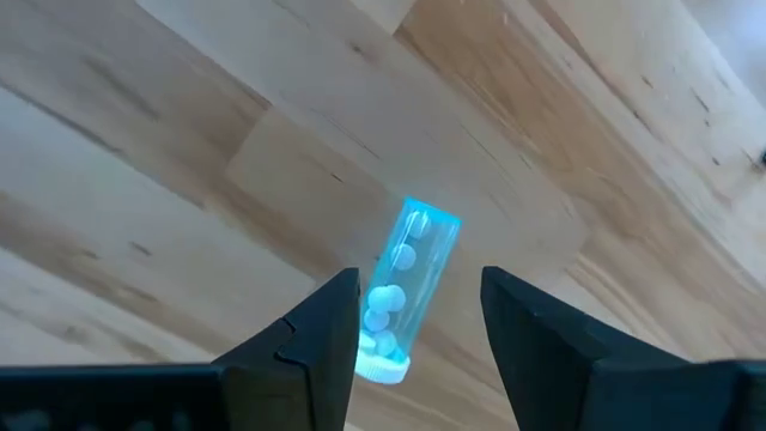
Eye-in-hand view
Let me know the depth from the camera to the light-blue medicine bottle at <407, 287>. From the viewpoint of this photo, the light-blue medicine bottle at <407, 287> is 14.5 centimeters away.
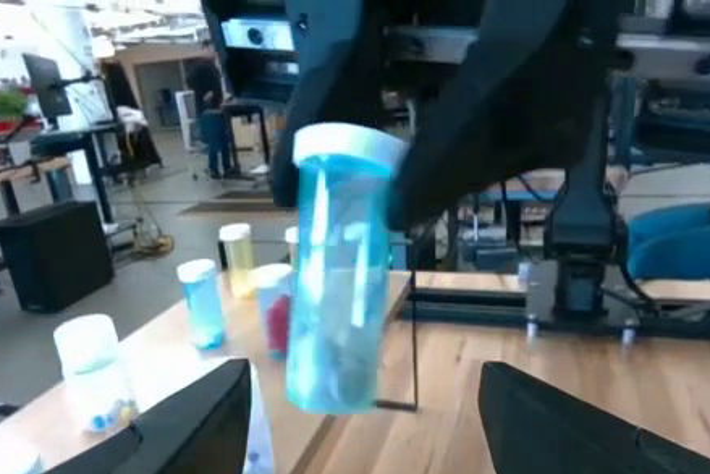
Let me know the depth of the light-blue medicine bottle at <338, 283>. From the viewpoint of this photo, the light-blue medicine bottle at <338, 283> is 12.3 centimeters away.
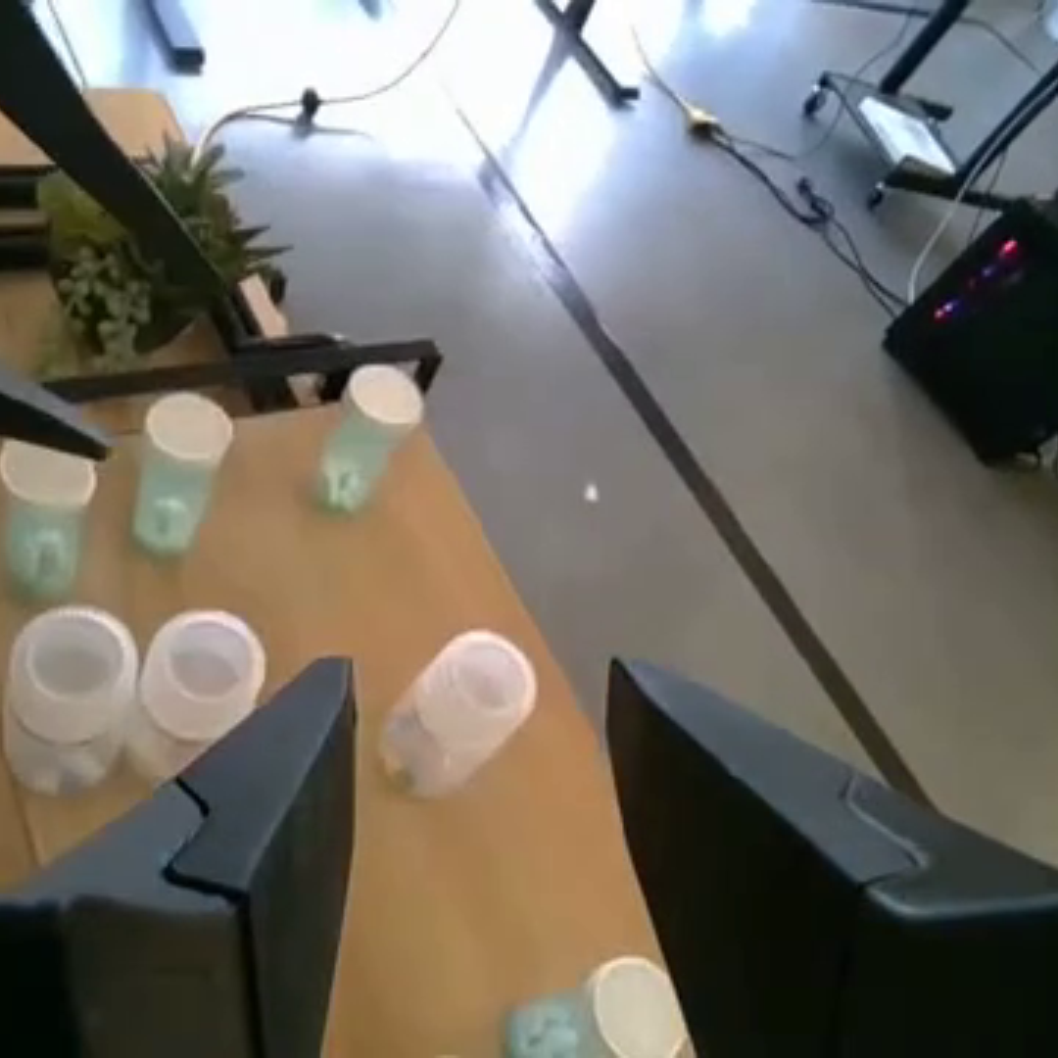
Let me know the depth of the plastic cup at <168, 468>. From the viewpoint of this photo, the plastic cup at <168, 468> is 29.5 centimeters away.
